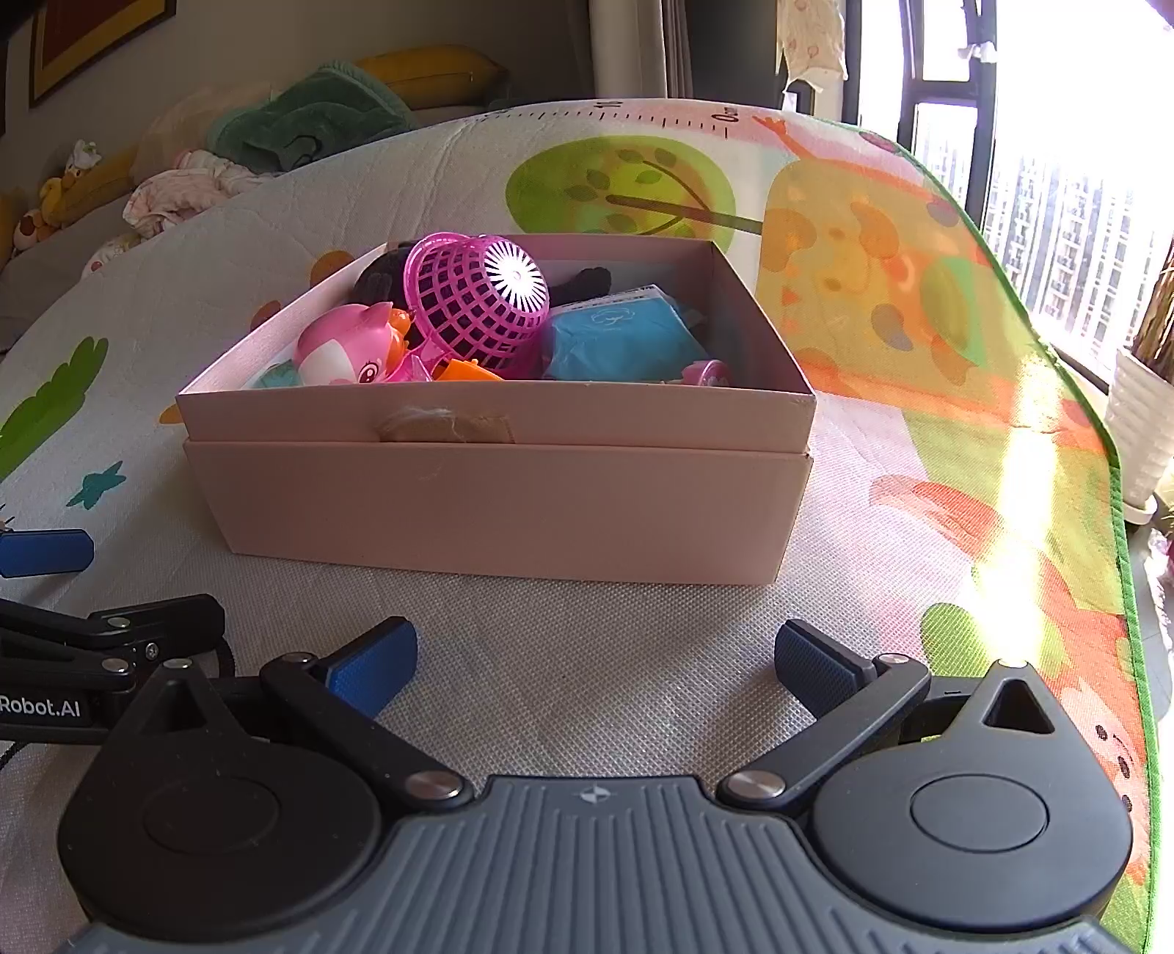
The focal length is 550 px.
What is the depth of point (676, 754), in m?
0.125
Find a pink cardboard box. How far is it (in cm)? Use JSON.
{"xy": [499, 478], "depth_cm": 14.7}
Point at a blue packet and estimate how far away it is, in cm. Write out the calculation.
Position in the image: (629, 336)
Edge pixels: (542, 339), (689, 331)
Size in pixels = sqrt((689 - 542)^2 + (339 - 331)^2) = 147 px
Real size: about 5.9 cm
Distance from the camera = focal length * real size / size in pixels = 550 * 5.9 / 147 = 22.1 cm
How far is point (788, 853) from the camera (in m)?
0.044
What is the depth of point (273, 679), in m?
0.076
